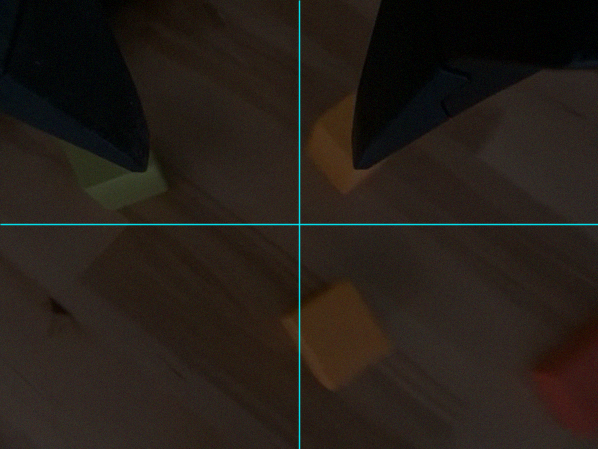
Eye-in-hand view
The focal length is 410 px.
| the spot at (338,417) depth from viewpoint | 17.2 cm |
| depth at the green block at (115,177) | 15.4 cm |
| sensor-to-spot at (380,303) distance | 18.6 cm |
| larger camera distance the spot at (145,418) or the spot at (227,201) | the spot at (227,201) |
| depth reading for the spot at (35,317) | 16.7 cm |
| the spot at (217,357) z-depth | 17.2 cm |
